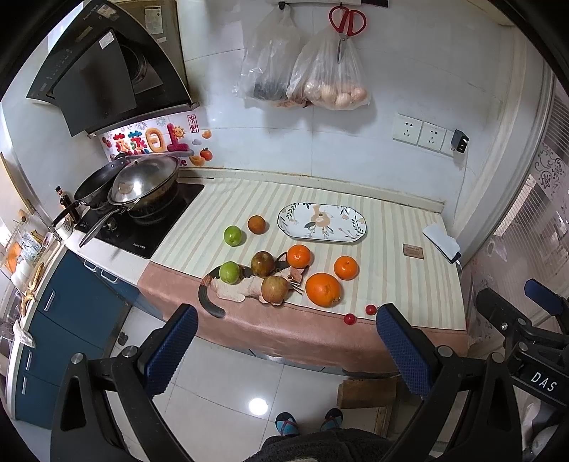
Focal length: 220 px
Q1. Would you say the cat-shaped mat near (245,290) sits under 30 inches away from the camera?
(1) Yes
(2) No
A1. (1)

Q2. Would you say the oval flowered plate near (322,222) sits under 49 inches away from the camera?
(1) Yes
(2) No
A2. (1)

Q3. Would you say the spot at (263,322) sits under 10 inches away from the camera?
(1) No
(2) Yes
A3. (1)

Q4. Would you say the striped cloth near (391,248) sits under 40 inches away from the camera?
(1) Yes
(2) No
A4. (1)

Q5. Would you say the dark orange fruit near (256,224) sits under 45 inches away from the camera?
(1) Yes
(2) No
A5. (1)

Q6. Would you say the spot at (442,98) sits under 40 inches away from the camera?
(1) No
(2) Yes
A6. (2)

